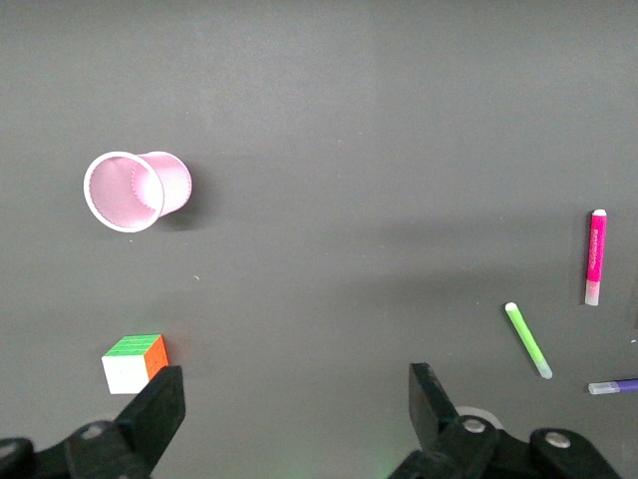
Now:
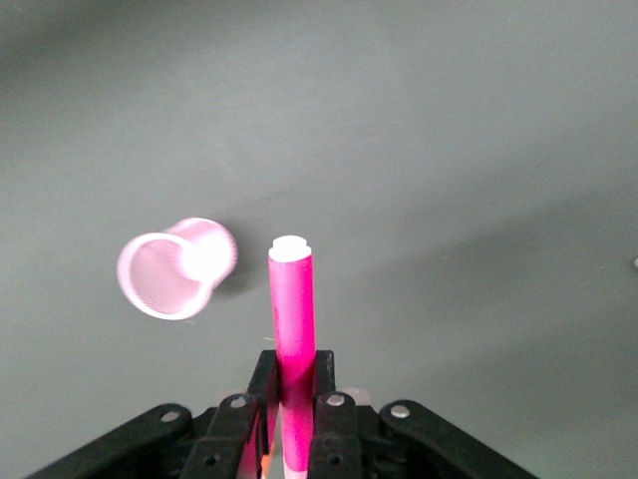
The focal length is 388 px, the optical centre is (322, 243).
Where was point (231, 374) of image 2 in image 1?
[153, 298]
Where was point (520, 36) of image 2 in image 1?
[477, 101]
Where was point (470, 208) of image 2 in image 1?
[395, 223]
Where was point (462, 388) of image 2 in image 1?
[343, 367]
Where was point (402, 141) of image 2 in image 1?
[360, 150]
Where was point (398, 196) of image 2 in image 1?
[342, 193]
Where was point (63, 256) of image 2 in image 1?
[30, 144]
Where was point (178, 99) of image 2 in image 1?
[185, 44]
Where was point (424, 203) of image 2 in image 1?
[361, 206]
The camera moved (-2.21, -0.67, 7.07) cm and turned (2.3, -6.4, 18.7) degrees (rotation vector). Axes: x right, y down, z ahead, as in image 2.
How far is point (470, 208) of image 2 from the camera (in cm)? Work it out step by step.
Same point in image 1: (395, 223)
Lens distortion: small
With the camera's turn undone = (395, 223) rotated by (-2.3, 6.4, -18.7) degrees = (432, 208)
Parallax in x = 432 - 470 = -38 px
Pixels from centre = 432 - 322 = 110 px
Depth = (focal length * move right - pixels from centre * move ahead) / parallax = (388 * (-2.21) - 110 * 7.07) / (-38) = (-857.48 - 777.7) / (-38) = -1635.18 / (-38) = 43.0 cm
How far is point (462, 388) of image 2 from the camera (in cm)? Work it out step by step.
Same point in image 1: (343, 367)
Lens distortion: small
With the camera's turn undone = (343, 367) rotated by (-2.3, 6.4, -18.7) degrees = (429, 366)
Parallax in x = 429 - 462 = -33 px
Pixels from centre = 429 - 322 = 107 px
Depth = (focal length * move right - pixels from centre * move ahead) / parallax = (388 * (-2.21) - 107 * 7.07) / (-33) = (-857.48 - 756.49) / (-33) = -1613.97 / (-33) = 48.9 cm
